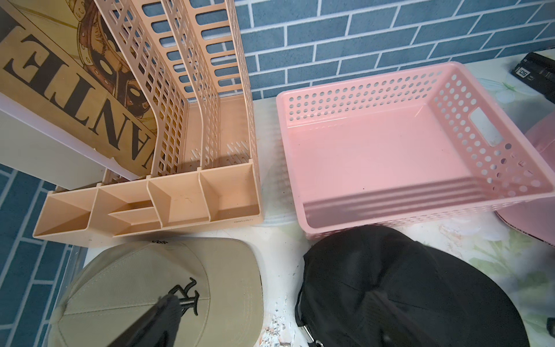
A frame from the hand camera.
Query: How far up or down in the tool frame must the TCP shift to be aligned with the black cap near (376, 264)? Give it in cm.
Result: down 8.6 centimeters
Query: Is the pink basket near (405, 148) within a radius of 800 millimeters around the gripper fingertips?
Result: yes
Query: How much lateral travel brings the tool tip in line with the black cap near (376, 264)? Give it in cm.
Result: right 12.0 centimeters
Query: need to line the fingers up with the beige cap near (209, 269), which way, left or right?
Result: left
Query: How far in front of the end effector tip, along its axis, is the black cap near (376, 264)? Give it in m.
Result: approximately 0.098 meters
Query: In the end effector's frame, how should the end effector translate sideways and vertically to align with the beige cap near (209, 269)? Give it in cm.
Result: left 9.7 centimeters, down 15.9 centimeters
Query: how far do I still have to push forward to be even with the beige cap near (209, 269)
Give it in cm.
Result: approximately 15.6 centimeters
